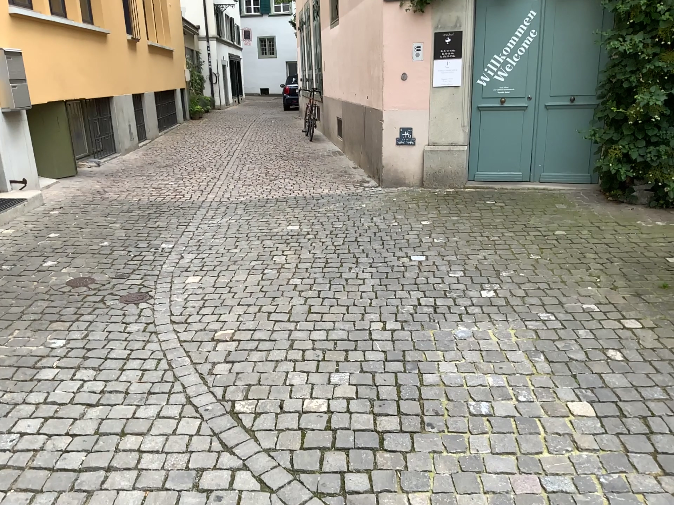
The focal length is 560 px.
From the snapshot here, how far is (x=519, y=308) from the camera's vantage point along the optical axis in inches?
135

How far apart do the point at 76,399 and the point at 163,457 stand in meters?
0.64

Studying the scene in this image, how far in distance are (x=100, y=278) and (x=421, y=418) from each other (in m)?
2.69

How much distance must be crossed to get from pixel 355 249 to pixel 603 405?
7.90ft

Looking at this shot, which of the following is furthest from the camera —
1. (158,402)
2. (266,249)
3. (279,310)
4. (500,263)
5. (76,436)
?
(266,249)

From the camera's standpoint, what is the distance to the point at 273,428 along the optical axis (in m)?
2.40

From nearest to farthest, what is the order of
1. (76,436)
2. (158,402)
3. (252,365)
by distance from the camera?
(76,436) → (158,402) → (252,365)

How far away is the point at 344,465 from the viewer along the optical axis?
2.17 metres

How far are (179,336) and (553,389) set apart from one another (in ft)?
6.57

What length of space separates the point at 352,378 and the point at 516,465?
0.87 m

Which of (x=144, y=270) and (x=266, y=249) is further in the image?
(x=266, y=249)

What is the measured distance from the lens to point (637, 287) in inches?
144

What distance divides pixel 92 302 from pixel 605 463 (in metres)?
3.06

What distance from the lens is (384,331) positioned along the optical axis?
321 cm

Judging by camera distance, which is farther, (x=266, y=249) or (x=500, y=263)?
(x=266, y=249)

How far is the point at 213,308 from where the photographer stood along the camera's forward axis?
358 centimetres

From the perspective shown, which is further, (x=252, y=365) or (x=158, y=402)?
(x=252, y=365)

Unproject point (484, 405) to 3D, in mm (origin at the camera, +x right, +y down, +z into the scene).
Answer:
(689, 686, 2520)

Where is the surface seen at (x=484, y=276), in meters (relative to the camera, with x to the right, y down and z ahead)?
(1.07, 0.16, 3.93)

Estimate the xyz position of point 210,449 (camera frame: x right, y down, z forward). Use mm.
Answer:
(-490, 800, 2273)

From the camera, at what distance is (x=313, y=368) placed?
112 inches

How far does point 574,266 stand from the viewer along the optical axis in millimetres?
4047

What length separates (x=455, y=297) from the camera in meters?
3.62
